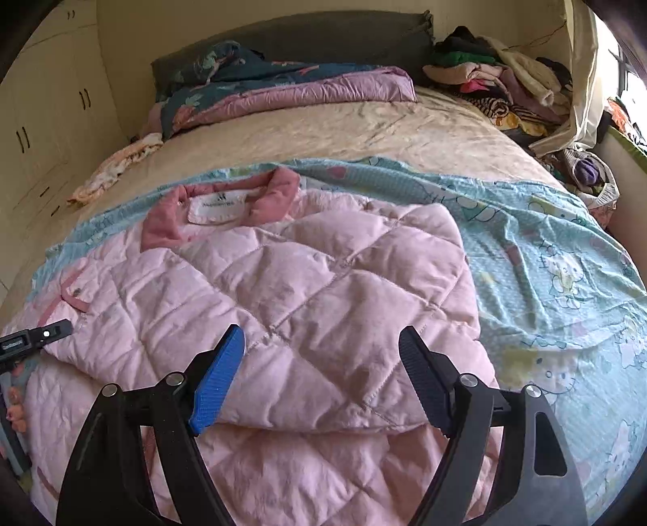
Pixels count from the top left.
Between the surface at (261, 436) and the surface at (431, 227), which is at greater depth? surface at (431, 227)
Who's closer to the camera, the surface at (426, 234) or the surface at (518, 247)? surface at (426, 234)
Please estimate how far the surface at (518, 247) lies from the surface at (431, 227). [mm] 146
I want to know how far the surface at (267, 297) is from the camera. [mm] 172
Depth of the surface at (184, 176) from the viewer? [mm] 504
What's the depth of the surface at (226, 289) in this frame? [mm] 181
